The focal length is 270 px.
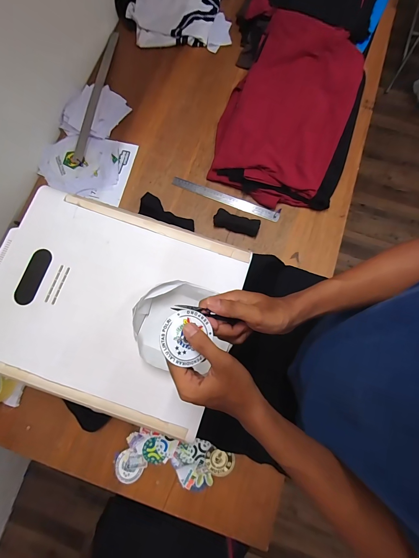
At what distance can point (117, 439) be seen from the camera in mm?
669

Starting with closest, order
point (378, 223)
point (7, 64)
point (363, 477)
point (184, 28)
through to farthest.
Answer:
1. point (363, 477)
2. point (7, 64)
3. point (184, 28)
4. point (378, 223)

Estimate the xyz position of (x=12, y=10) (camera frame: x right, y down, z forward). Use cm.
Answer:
(-53.7, -73.3, 74.2)

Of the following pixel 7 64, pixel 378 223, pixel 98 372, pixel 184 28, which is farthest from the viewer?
pixel 378 223

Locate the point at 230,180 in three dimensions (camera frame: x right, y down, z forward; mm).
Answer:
(59, -283, 778)

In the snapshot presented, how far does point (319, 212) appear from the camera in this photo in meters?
0.785

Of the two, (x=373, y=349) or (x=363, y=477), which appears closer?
(x=363, y=477)

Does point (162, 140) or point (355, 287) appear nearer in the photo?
point (355, 287)

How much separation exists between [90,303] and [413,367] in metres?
0.544

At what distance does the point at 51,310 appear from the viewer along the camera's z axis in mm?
558

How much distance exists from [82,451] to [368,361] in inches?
26.69

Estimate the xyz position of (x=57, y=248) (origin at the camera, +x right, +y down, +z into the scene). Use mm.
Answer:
(-325, -65, 582)

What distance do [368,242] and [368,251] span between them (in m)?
0.061

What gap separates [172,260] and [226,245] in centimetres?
12.2

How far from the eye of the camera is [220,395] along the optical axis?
0.312 metres

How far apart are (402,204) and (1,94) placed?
196.9 centimetres

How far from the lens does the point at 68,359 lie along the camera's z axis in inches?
21.19

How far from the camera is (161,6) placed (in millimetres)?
929

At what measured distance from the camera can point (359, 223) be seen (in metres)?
1.628

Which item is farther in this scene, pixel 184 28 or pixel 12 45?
pixel 184 28

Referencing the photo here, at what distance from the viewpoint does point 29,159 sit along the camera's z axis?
80.6 centimetres

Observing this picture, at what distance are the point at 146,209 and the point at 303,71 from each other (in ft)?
2.028

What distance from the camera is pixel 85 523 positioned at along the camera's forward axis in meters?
1.360
